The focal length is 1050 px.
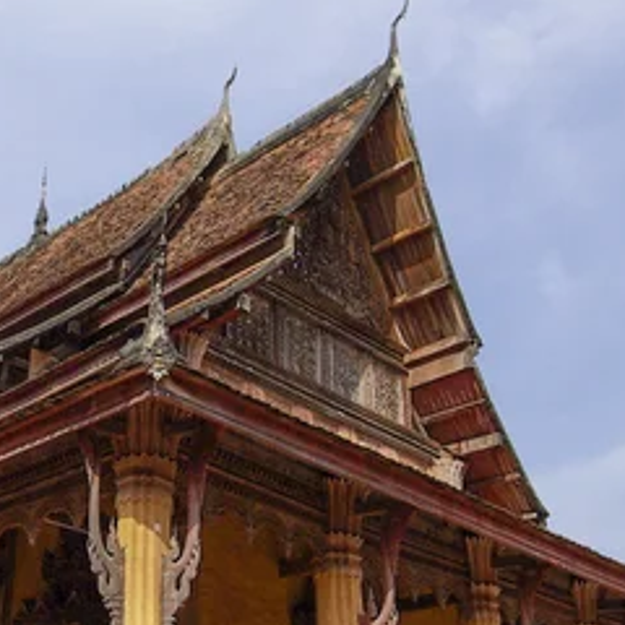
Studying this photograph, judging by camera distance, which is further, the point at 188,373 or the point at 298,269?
the point at 298,269

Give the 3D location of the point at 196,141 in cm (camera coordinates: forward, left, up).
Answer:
(1516, 167, 241)

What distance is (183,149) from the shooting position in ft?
50.9

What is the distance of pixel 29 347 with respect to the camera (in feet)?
37.9

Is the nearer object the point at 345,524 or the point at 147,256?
the point at 345,524

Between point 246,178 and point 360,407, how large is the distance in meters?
3.33

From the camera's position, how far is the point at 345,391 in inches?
506

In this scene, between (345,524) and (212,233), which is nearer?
(345,524)

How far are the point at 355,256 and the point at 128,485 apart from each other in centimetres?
677

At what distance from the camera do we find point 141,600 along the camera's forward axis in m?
7.35

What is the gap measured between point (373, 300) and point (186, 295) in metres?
3.34

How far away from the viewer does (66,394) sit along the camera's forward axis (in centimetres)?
750

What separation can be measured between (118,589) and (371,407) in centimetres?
625

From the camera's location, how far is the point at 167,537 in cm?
769

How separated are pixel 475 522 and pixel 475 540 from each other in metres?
1.52

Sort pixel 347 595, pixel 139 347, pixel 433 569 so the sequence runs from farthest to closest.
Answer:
pixel 433 569, pixel 347 595, pixel 139 347

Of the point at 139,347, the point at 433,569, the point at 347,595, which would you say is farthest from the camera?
the point at 433,569

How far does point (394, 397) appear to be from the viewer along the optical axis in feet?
45.6

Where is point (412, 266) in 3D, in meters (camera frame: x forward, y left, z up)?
(14.14, -1.24, 0.56)

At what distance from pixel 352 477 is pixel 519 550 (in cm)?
298

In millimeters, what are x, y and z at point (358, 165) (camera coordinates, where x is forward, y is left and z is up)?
(13917, -531, 1845)

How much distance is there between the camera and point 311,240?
13.0m

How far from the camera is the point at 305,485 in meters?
9.69
